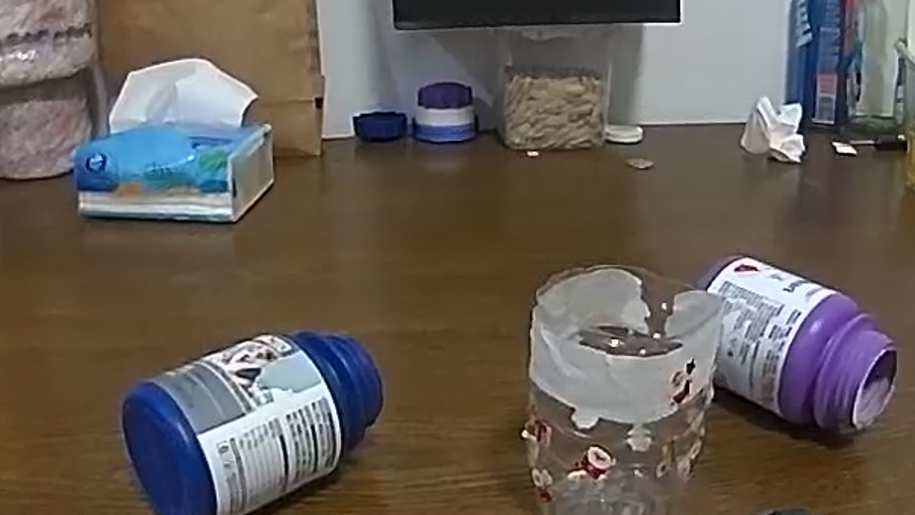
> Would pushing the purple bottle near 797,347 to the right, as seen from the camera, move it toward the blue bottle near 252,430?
No
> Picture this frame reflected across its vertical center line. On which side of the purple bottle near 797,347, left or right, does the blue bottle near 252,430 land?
Right
